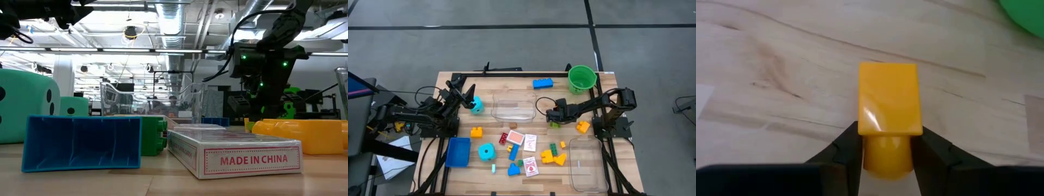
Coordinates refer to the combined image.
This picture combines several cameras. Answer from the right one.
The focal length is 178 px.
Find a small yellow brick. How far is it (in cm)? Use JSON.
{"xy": [890, 103], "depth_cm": 9.1}
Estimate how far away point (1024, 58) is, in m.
0.146
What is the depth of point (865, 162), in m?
0.091
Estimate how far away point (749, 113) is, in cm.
10.9
